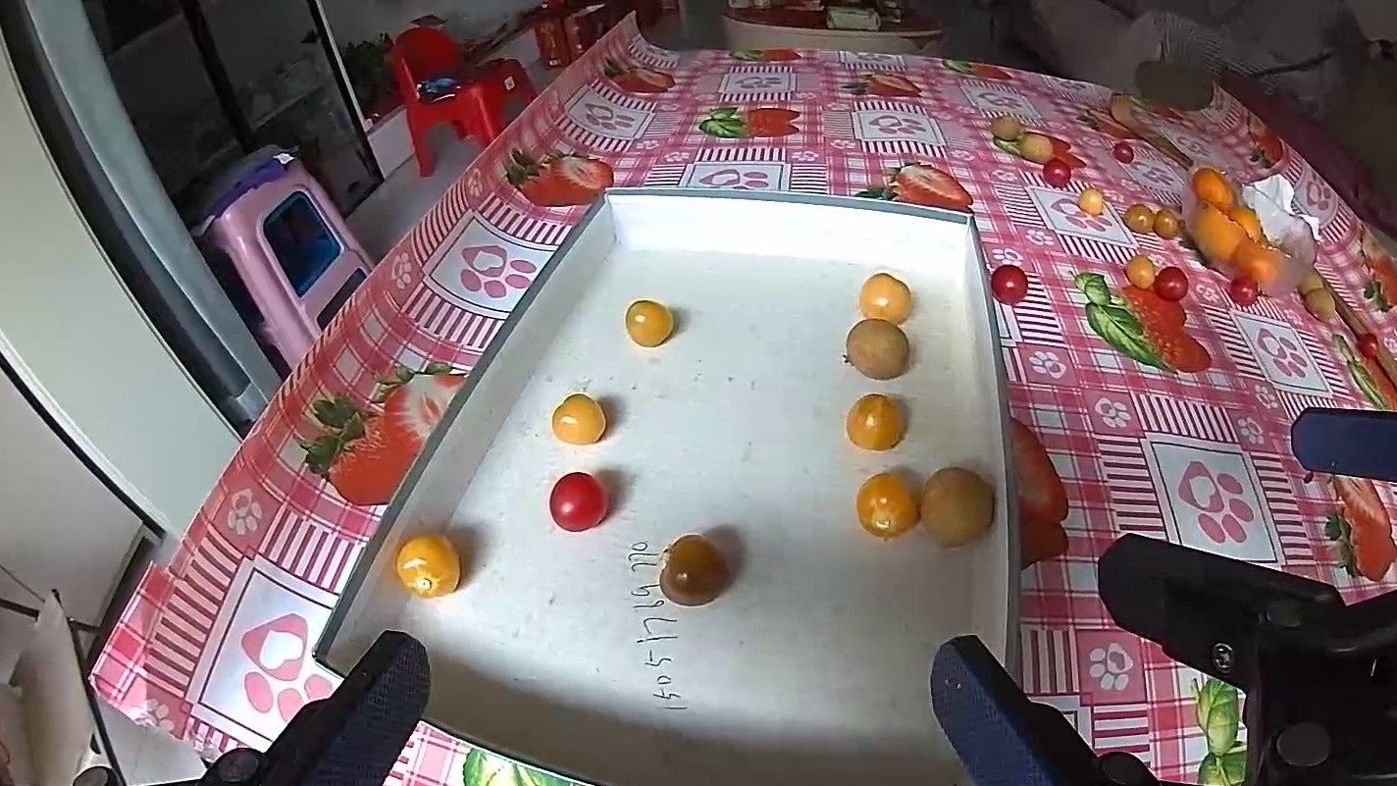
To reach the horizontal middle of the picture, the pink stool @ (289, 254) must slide right.
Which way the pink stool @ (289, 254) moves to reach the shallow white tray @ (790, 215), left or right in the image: right.
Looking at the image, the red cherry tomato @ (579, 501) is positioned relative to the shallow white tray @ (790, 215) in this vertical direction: down.
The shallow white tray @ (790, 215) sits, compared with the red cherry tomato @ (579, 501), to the right in the photo.
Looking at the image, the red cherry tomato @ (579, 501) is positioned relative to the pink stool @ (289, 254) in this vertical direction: down.
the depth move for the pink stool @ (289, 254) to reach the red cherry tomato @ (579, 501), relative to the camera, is closer
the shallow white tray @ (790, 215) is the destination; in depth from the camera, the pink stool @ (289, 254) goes closer
